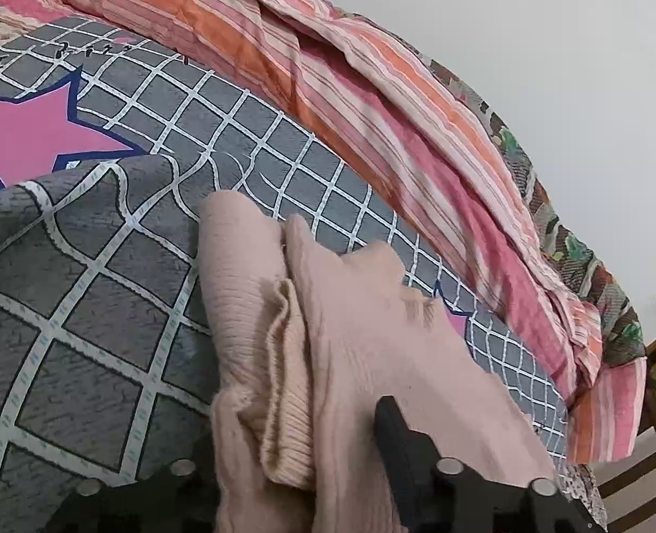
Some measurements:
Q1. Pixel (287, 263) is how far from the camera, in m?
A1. The depth is 0.151 m.

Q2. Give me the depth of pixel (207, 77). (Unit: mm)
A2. Roughly 257 mm from the viewpoint.

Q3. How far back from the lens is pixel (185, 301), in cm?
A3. Estimated at 13.8 cm.

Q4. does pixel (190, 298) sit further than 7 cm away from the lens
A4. Yes

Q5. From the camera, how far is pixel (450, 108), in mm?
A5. It's 393 mm away.

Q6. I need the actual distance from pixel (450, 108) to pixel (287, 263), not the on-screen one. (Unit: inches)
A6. I'd say 14.8 in.

